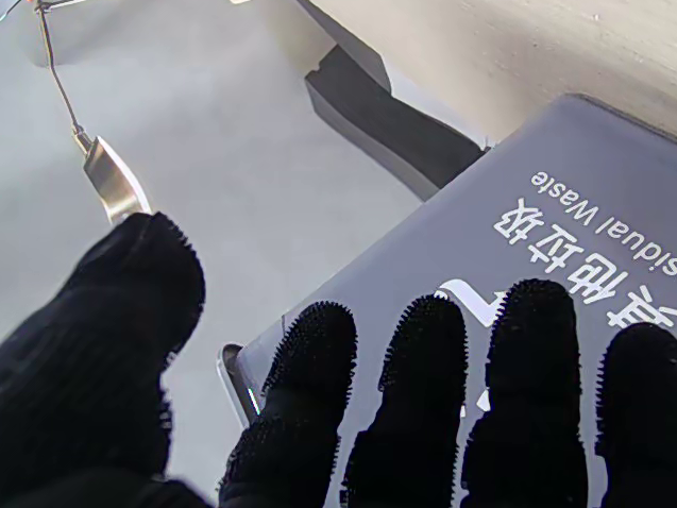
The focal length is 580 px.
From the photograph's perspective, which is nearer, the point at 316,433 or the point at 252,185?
the point at 316,433

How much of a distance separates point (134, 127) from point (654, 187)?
75.4 cm

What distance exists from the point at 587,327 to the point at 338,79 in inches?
24.33

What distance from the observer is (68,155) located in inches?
34.51

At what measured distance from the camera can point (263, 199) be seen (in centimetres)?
74.2

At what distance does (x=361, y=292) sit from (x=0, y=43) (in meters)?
0.880

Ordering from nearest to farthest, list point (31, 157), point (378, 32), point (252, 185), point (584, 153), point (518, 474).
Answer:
point (518, 474)
point (584, 153)
point (378, 32)
point (252, 185)
point (31, 157)

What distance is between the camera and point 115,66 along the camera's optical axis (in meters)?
0.870

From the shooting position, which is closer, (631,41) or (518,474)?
(518,474)

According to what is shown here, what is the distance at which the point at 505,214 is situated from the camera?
0.945 ft

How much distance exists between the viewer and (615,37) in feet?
0.806

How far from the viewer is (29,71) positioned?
0.899 m

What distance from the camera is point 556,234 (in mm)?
267

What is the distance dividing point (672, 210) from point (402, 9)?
10.88 inches

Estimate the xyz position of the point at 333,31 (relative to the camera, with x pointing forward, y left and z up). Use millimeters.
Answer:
(787, 7, 300)

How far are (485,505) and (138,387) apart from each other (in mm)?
63

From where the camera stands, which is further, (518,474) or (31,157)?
(31,157)

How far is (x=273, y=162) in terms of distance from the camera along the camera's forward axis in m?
0.764

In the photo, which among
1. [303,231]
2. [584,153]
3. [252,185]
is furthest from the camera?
[252,185]

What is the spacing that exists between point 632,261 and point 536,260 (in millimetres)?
40

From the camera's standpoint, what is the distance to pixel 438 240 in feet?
0.988

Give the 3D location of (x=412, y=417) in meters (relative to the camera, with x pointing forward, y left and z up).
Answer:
(0.119, -0.015, -0.034)

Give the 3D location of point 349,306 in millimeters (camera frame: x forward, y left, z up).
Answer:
(308, -6, -28)
